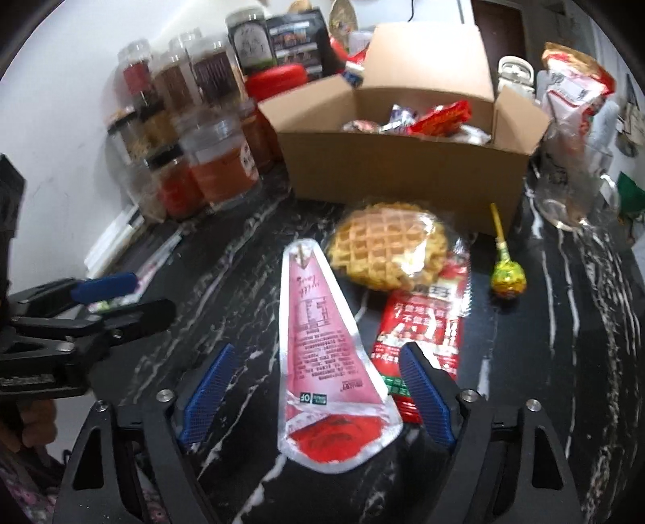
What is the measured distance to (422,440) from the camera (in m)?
0.108

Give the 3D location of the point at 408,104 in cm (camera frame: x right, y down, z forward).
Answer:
(14.7, -27.8, 31.4)

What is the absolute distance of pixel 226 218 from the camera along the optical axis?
0.962 feet

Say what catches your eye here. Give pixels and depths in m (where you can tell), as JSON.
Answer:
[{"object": "pink triangular foil pouch", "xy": [323, 363], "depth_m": 0.135}, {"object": "overlapping red sachet", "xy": [419, 339]}]

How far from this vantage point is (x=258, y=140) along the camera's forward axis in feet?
1.049

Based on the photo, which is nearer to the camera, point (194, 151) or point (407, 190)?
point (407, 190)

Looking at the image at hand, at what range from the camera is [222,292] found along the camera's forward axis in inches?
8.38

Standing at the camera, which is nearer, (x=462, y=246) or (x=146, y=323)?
(x=146, y=323)

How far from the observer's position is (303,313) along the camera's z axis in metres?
0.154

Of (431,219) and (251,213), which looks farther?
(251,213)

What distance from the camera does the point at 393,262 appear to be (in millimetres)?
154

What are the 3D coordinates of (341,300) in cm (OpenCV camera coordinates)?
(1.5, 1.6, 15.6)

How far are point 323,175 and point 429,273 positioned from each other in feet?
0.476

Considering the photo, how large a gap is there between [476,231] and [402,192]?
8.0 cm

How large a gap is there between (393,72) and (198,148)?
337 mm

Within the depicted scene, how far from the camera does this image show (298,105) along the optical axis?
0.245 meters

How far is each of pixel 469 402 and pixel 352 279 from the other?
11.5 cm

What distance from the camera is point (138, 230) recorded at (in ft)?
1.001
